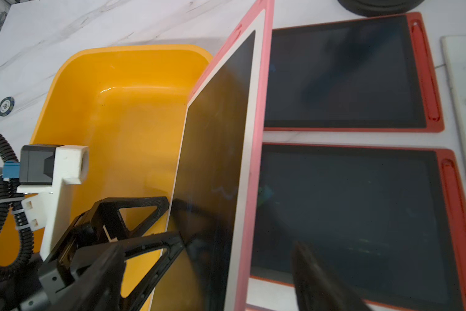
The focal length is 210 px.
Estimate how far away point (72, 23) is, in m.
0.44
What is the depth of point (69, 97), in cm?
32.6
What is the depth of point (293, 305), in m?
0.08
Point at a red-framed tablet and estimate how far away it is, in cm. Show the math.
Pixel: (351, 76)
Edges: (354, 130), (355, 20)
Apparent size = √((355 - 354)² + (130 - 20)²) = 110 px
Real size ≈ 14.4 cm
Distance = focal length · real size / apparent size = 210 · 14.4 / 110 = 27.5 cm
